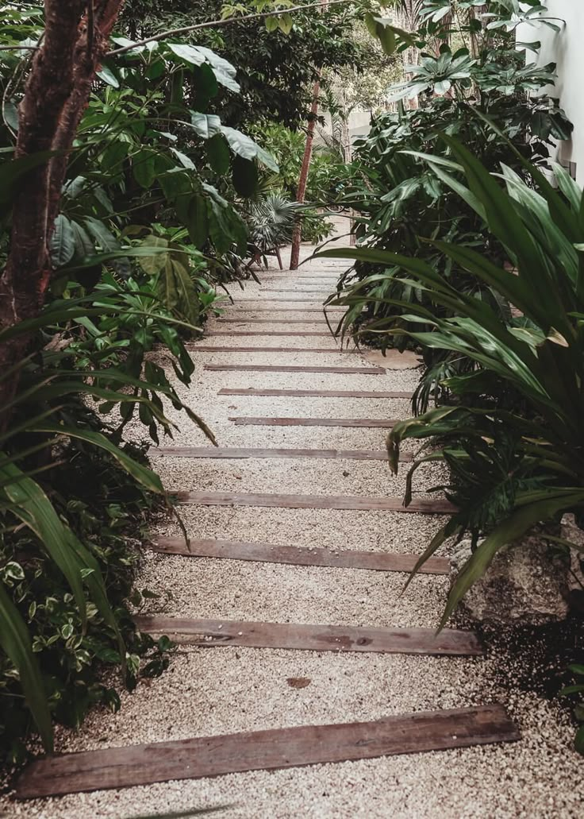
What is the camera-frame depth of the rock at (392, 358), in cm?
370.9
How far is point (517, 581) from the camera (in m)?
1.432
